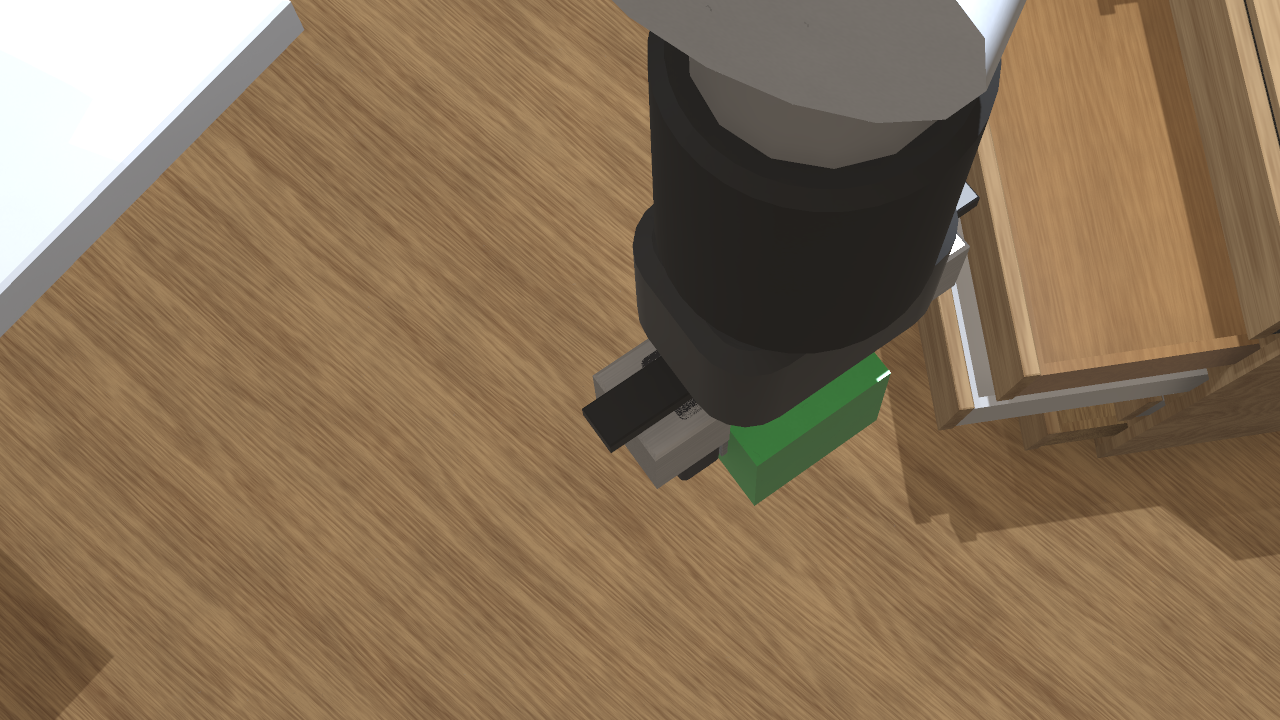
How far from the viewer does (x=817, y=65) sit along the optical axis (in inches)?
9.31

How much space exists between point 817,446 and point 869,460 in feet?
3.553

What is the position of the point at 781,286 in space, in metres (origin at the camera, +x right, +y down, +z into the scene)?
(0.028, -0.014, 0.323)

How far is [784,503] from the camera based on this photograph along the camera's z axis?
1.529m

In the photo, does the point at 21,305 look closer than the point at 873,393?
No

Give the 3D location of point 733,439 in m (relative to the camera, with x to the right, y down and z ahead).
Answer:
(0.025, 0.022, 0.449)

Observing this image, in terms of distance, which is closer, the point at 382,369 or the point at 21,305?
the point at 21,305

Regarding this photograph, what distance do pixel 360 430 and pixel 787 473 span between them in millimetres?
1111

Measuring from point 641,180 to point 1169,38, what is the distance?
0.524 metres

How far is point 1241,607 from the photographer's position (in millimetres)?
1509

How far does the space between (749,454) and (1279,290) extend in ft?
2.395

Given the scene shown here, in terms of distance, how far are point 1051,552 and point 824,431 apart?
1.122m

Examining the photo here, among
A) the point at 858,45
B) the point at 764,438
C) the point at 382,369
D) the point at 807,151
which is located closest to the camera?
the point at 858,45

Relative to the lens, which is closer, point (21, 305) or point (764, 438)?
point (764, 438)

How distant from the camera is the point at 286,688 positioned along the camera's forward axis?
4.896ft

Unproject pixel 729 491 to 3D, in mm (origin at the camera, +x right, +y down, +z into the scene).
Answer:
(83, 122, 1531)

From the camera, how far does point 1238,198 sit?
1104 mm

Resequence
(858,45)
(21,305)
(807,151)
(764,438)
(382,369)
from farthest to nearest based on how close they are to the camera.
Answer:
(382,369) → (21,305) → (764,438) → (807,151) → (858,45)

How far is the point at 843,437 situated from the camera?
0.482 metres

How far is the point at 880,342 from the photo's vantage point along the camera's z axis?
1.313ft

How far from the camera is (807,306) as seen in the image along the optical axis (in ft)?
1.086

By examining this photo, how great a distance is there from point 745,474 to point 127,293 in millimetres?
1225

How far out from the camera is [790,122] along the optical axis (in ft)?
0.903
